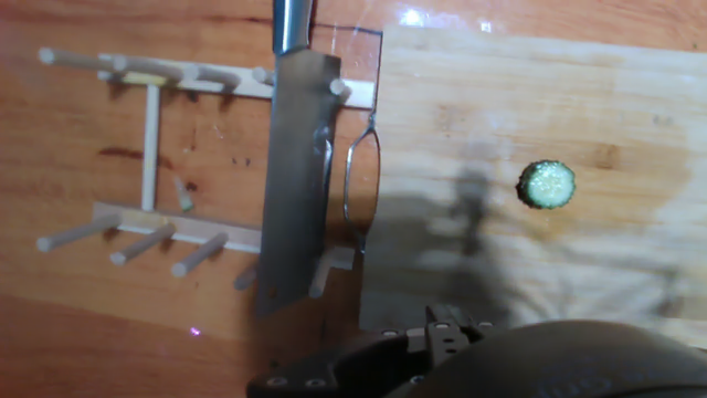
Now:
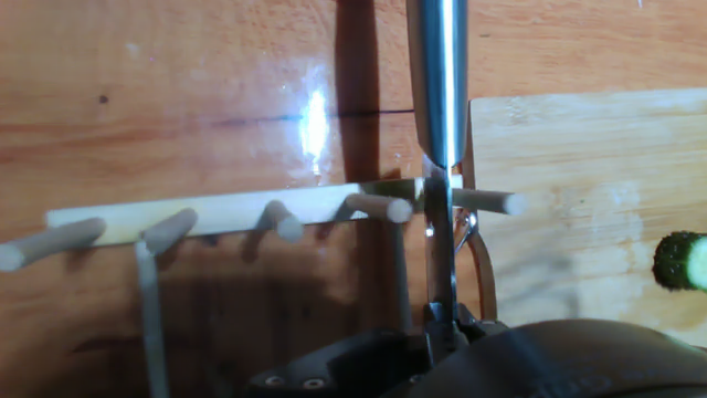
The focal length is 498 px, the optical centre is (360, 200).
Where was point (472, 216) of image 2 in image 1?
[373, 115]
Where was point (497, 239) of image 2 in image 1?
[389, 136]
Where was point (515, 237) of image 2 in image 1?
[403, 136]
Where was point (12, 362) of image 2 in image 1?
[66, 149]
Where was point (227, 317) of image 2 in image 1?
[196, 152]
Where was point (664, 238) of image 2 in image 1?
[532, 163]
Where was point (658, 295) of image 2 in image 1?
[519, 207]
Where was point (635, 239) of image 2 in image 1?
[504, 158]
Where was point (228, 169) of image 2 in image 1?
[209, 50]
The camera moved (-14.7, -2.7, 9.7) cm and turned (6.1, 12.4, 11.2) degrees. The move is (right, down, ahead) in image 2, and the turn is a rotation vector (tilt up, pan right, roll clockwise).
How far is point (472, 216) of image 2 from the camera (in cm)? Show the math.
Match in image 1: (373, 115)
Lens distortion: small
With the camera's turn undone = (373, 115) rotated by (-6.1, -12.4, -11.2) degrees = (253, 177)
Disparity in x = 253 − 472 = -219 px
Pixels from centre = 253 − 360 = -107 px
Depth = (focal length × move right − pixels from centre × move ahead) ÷ disparity = (498 × (-14.7) − (-107) × 9.7) ÷ (-219) = (-7320.6 − (-1037.9)) ÷ (-219) = -6282.7 ÷ (-219) = 28.7 cm
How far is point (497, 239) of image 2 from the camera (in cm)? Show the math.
Match in image 1: (389, 136)
Lens distortion: small
With the camera's turn undone = (389, 136) rotated by (-6.1, -12.4, -11.2) degrees = (273, 195)
Disparity in x = 273 − 497 = -224 px
Pixels from centre = 273 − 360 = -87 px
Depth = (focal length × move right − pixels from centre × move ahead) ÷ disparity = (498 × (-14.7) − (-87) × 9.7) ÷ (-224) = (-7320.6 − (-843.9)) ÷ (-224) = -6476.7 ÷ (-224) = 28.9 cm
